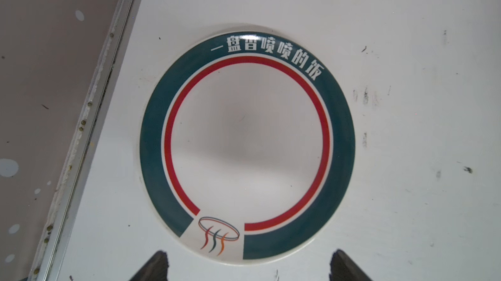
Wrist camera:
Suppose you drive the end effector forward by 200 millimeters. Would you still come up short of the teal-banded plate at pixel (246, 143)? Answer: nope
